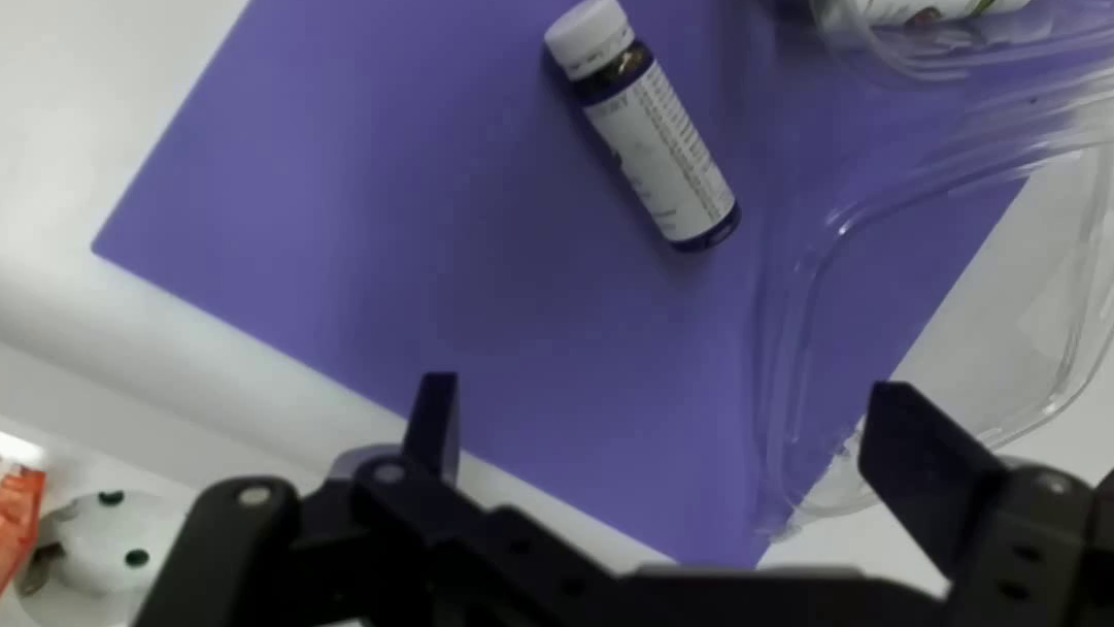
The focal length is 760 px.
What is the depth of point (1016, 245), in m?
0.31
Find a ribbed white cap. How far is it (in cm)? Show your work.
Position in the image: (592, 36)
Opposite edges: (556, 59), (625, 12)
Apparent size = sqrt((625 - 556)^2 + (59 - 12)^2) = 83 px
Physical size: about 2.2 cm
Depth = focal length * physical size / apparent size = 760 * 2.2 / 83 = 20.1 cm
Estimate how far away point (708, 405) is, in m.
0.27
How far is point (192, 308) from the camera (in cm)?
20.2
